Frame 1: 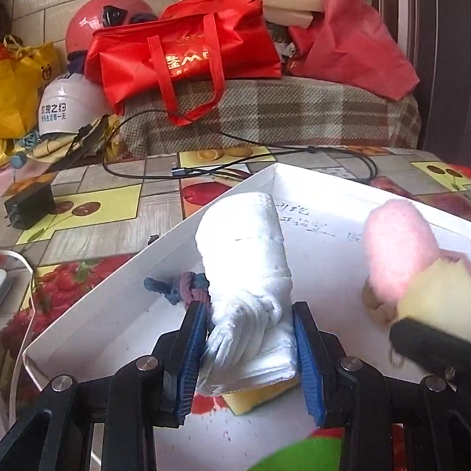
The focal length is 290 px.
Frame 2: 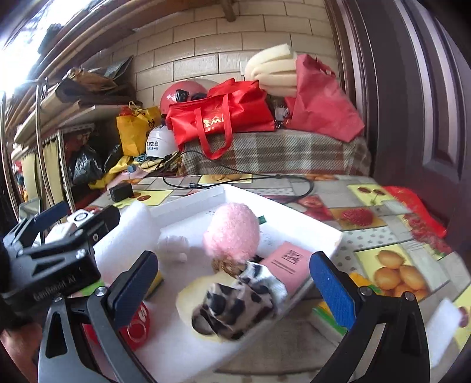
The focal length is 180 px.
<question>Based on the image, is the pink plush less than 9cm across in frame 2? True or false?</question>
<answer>true</answer>
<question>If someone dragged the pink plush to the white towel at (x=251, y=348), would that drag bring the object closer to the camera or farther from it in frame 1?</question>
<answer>closer</answer>
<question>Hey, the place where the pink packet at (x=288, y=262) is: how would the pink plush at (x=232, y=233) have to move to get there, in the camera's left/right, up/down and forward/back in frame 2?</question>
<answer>right by 5.8cm / down by 3.2cm / back by 0.2cm</answer>
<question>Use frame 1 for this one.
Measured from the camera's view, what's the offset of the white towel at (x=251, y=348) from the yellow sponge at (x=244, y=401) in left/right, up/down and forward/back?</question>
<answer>right by 0.3cm / up by 4.1cm / back by 2.9cm</answer>
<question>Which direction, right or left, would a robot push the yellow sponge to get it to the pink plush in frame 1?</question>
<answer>right</answer>
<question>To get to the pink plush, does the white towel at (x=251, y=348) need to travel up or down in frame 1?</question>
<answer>up</answer>
